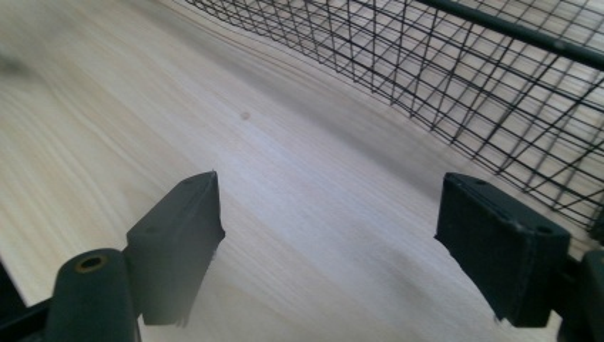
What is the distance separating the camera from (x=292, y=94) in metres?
0.192

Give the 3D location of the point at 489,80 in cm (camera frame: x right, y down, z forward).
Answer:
(10.5, -5.1, 17.3)

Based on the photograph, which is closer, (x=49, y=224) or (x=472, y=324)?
(x=472, y=324)

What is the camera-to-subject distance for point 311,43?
0.210m

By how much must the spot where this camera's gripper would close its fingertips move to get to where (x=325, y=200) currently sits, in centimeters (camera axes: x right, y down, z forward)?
(0.3, 0.8, 4.5)

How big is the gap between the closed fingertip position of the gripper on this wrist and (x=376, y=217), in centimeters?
4.9

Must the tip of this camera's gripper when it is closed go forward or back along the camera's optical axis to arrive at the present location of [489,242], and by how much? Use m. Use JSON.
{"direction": "back", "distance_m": 0.038}

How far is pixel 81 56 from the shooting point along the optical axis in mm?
246

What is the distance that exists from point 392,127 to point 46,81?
261 mm

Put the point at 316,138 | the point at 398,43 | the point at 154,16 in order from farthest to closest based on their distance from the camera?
the point at 154,16 → the point at 398,43 → the point at 316,138

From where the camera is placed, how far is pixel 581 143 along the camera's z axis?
150 mm

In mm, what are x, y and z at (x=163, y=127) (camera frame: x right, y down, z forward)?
(-88, -27, 197)

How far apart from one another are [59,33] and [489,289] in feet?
1.151

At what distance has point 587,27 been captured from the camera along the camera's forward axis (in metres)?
0.181

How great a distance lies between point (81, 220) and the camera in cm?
17.6

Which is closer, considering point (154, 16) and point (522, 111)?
point (522, 111)

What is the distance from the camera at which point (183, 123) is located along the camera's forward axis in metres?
0.196

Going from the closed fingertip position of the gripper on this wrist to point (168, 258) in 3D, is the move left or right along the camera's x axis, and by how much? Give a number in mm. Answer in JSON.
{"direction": "left", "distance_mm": 37}

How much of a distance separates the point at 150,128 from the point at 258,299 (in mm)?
129

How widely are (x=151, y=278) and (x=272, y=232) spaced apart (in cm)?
9.1

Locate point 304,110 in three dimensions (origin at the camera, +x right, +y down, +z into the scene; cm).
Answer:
(0.2, -3.6, 18.5)

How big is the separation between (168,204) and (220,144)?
0.109 meters

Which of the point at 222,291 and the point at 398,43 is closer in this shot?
the point at 222,291

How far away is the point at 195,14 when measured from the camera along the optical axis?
0.244 m

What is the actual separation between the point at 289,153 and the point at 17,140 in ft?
0.645

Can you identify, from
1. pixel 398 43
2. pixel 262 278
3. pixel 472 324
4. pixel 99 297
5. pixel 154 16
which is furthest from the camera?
pixel 154 16

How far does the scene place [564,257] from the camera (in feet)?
0.211
